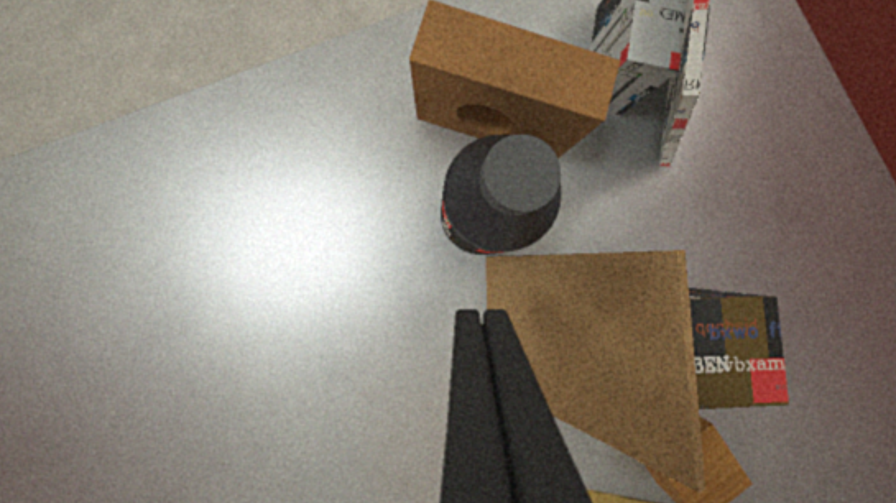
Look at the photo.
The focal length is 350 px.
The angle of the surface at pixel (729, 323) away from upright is 90°.
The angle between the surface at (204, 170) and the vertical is 90°.
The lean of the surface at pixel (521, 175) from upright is 90°.
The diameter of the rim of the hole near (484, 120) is 1.6 inches.
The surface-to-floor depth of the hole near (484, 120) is 0.7 inches.
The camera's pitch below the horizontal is 87°.
